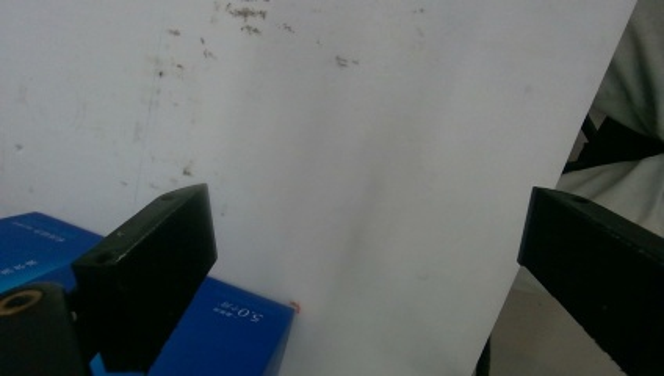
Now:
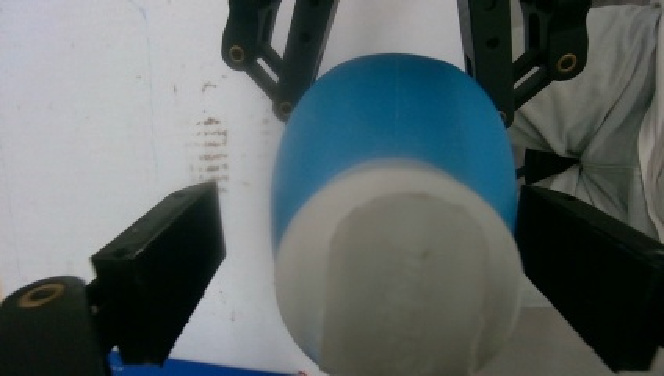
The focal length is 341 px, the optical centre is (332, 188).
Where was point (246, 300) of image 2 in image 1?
[247, 192]
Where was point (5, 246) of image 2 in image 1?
out of view
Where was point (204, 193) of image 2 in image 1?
on the gripper
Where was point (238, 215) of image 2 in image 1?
[267, 72]
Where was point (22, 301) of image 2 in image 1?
on the gripper
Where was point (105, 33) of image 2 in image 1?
out of view
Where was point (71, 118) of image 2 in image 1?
out of view
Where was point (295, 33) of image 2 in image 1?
moved
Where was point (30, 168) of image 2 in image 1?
out of view
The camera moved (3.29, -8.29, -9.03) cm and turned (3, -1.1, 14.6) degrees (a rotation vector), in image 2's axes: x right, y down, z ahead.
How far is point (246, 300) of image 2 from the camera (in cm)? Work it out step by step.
Same point in image 1: (247, 192)
Lens distortion: small
With the camera's turn undone = (247, 192) rotated by (-3, 1.1, -14.6) degrees = (260, 230)
Disparity in y = 230 - 300 = -70 px
Pixels from centre = 230 - 188 = 42 px
Depth = (focal length * move down - pixels from centre * move ahead) / disparity = (341 * (-8.29) - 42 * (-9.03)) / (-70) = (-2826.89 - (-379.26)) / (-70) = -2447.63 / (-70) = 35.0 cm
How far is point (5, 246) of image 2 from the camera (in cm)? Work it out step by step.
Same point in image 1: out of view, so can't triangulate
Estimated depth ≈ 38.0 cm
